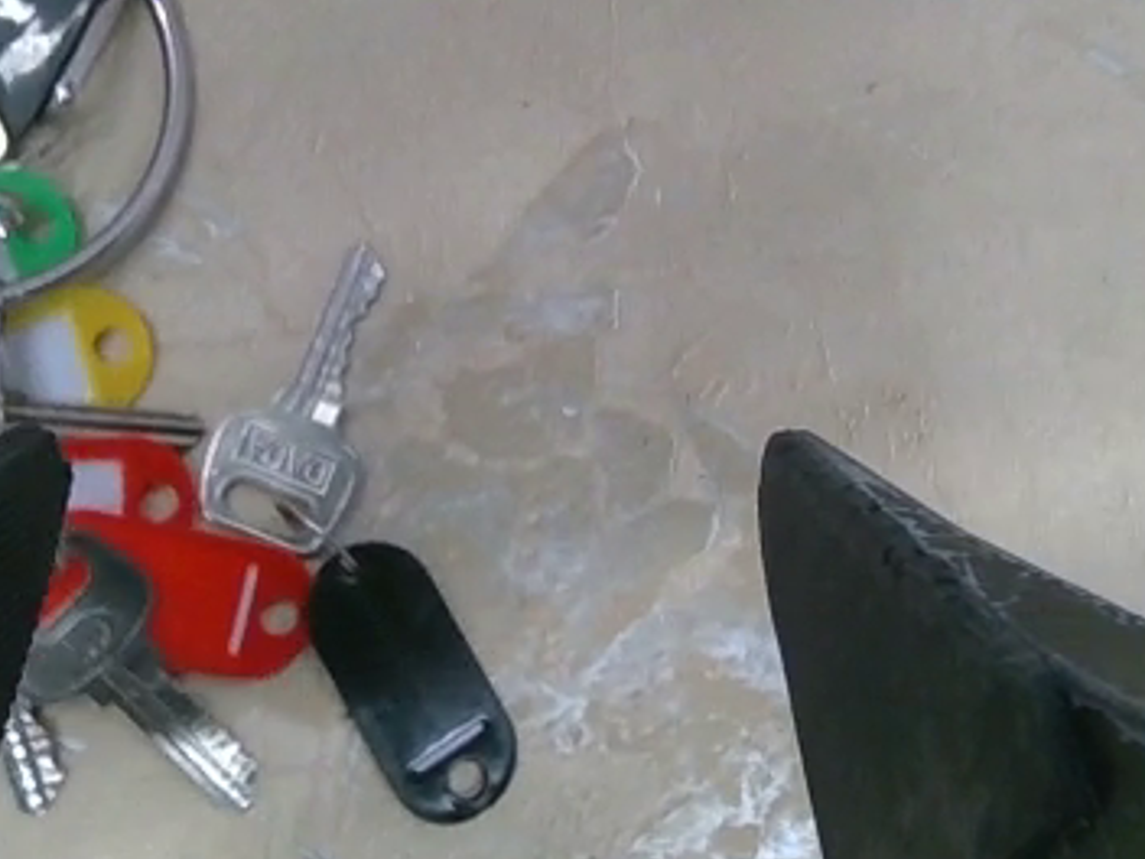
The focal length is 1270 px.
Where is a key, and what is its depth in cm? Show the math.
Position in the image: (287, 450)
Opposite edges: (249, 533), (383, 265)
Apparent size = √((383 − 249)² + (533 − 265)²) = 300 px
Real size ≈ 5.1 cm
Distance = focal length × real size / apparent size = 1270 × 5.1 / 300 = 21.6 cm
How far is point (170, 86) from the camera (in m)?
0.22
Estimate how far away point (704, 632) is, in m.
0.22
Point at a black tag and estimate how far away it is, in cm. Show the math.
Position in the image: (388, 642)
Opposite edges: (341, 554), (481, 811)
Apparent size = √((481 − 341)² + (811 − 554)²) = 293 px
Real size ≈ 4.8 cm
Distance = focal length × real size / apparent size = 1270 × 4.8 / 293 = 20.8 cm
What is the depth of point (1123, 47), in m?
0.26
